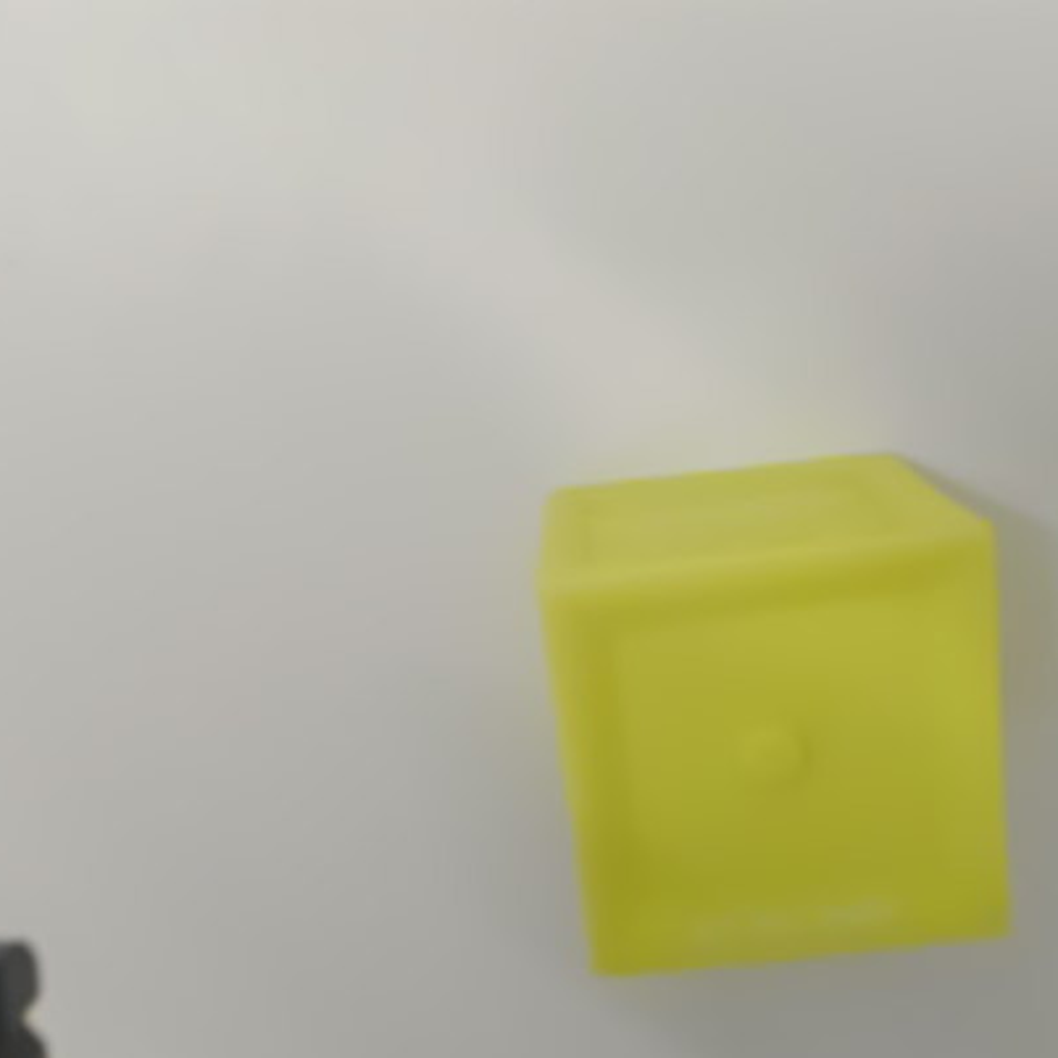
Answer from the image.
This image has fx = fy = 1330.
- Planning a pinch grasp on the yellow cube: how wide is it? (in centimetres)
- around 5.6 cm
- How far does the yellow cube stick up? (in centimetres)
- around 4.8 cm
